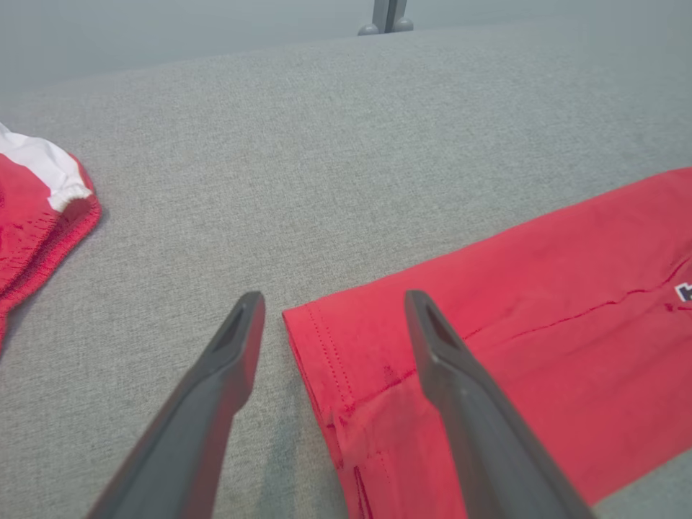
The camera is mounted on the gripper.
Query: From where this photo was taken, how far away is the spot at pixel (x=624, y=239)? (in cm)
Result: 22 centimeters
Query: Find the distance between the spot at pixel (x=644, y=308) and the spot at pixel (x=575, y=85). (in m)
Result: 0.23 meters
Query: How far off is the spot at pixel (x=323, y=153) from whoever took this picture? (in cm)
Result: 26 centimeters
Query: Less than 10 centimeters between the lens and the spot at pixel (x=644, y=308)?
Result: no
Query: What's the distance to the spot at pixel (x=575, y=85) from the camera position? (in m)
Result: 0.33 meters
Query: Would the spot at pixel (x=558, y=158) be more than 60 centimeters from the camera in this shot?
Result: no
